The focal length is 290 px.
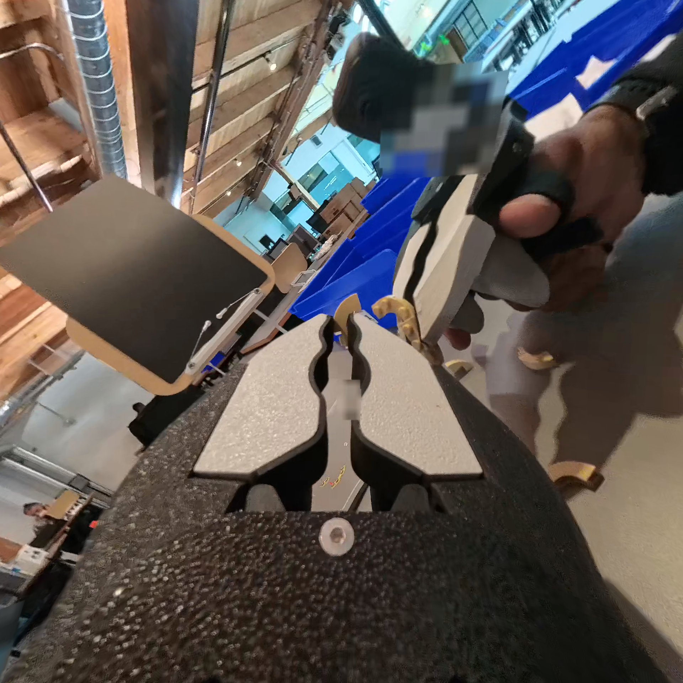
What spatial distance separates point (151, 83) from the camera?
242.4cm

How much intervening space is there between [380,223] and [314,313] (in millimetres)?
203

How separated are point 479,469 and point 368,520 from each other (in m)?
0.029

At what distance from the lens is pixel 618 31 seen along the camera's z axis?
1.913 feet

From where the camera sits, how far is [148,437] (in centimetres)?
269.8

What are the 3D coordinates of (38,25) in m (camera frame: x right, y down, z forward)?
(-2.327, -2.431, 2.201)

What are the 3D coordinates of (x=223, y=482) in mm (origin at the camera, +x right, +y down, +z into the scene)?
(-25, 30, 61)

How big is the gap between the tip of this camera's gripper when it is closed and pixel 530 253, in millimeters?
104

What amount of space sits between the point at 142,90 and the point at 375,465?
3.748 meters

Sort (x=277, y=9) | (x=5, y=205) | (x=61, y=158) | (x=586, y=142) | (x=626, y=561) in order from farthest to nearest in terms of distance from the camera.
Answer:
(x=277, y=9), (x=5, y=205), (x=61, y=158), (x=586, y=142), (x=626, y=561)

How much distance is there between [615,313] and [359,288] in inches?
9.08

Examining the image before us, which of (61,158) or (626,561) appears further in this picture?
(61,158)

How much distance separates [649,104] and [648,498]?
0.203 metres

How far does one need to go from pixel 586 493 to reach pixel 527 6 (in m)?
6.786

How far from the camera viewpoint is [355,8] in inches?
175.19

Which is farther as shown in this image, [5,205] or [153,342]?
[5,205]

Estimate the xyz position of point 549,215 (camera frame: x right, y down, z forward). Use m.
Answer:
(0.089, -0.054, 0.122)

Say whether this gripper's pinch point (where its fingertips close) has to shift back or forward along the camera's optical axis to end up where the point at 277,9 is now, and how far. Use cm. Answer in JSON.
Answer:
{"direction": "forward", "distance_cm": 404.4}

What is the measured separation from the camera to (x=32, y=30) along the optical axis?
219.6cm

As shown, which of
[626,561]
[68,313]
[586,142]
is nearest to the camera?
[626,561]

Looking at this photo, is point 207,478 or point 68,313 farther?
point 68,313

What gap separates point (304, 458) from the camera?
0.068m

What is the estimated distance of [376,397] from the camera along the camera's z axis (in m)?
0.082

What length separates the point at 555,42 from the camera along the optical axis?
143.1 cm

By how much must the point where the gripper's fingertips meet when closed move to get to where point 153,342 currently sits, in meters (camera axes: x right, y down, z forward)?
(-0.344, 0.013, 0.382)

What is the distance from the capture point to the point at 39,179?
121.52 inches

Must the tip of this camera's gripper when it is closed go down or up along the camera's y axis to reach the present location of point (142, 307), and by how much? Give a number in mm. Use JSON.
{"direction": "up", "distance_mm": 52}
